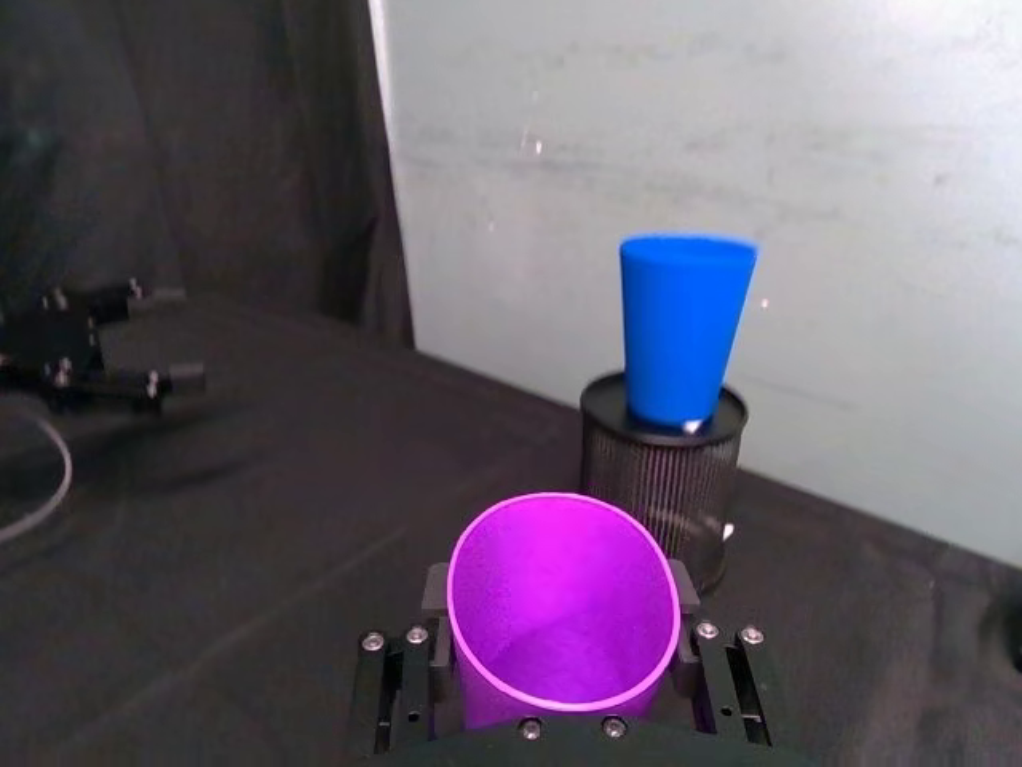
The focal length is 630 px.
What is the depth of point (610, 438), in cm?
30.4
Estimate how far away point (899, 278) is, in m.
0.58
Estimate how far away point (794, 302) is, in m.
0.65
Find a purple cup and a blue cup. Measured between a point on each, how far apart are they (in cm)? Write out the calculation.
Purple cup: at (562, 592), depth ≈ 17.1 cm
Blue cup: at (682, 283), depth ≈ 27.1 cm
Difference across the image ≈ 11.7 cm
Depth difference = 27.1 - 17.1 = 10.0 cm
Distance = sqrt(difference across the image^2 + depth difference^2) = sqrt(11.7^2 + 10.0^2) = 15.4 cm
